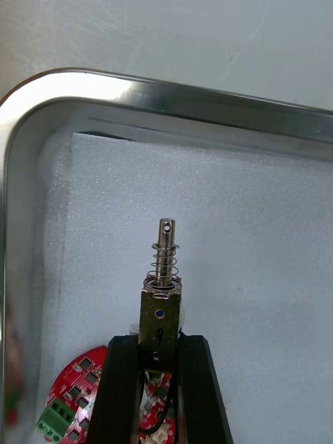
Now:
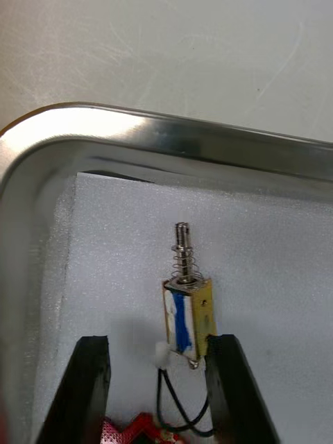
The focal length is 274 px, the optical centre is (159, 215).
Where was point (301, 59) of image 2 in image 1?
[267, 29]
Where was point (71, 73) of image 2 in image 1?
[65, 44]
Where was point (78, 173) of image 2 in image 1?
[73, 133]
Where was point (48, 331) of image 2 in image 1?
[51, 274]
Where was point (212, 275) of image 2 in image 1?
[191, 224]
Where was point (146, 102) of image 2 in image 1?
[131, 70]
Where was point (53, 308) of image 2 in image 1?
[54, 253]
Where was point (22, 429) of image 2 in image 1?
[32, 356]
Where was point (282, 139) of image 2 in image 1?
[242, 96]
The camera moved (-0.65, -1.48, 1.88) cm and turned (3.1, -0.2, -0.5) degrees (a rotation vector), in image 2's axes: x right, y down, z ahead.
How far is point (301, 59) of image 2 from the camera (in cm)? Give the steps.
Match in image 1: (267, 29)
Lens distortion: small
Corrected for the turn = (267, 29) rotated by (-3.1, 0.2, 0.5) degrees = (266, 51)
Shift in x = 266 − 301 = -35 px
Pixels from centre = 266 − 159 = 107 px
Depth = (focal length × move right − pixels from centre × move ahead) / shift = (274 × (-0.65) − 107 × 1.88) / (-35) = (-178.1 − 201.16) / (-35) = -379.26 / (-35) = 10.8 cm
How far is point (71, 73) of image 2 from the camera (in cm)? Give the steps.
Match in image 1: (65, 44)
Lens distortion: small
Corrected for the turn = (65, 44) rotated by (-3.1, 0.2, 0.5) degrees = (70, 63)
Shift in y = 63 − 73 = -10 px
Pixels from centre = 63 − 215 = -152 px
Depth = (focal length × move down − pixels from centre × move ahead) / shift = (274 × (-1.48) − (-152) × 1.88) / (-10) = (-405.52 − (-285.76)) / (-10) = -119.76 / (-10) = 12.0 cm
